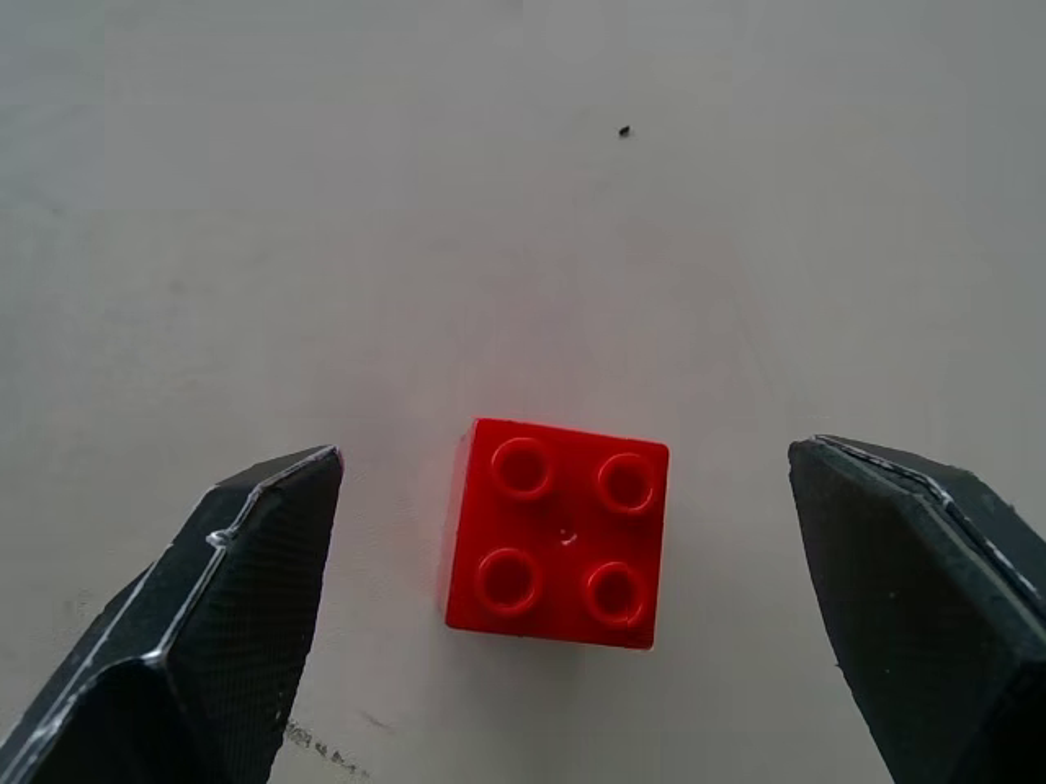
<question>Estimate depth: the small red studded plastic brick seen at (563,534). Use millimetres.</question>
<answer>104 millimetres</answer>
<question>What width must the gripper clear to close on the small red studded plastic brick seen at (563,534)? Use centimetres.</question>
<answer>3.4 centimetres</answer>
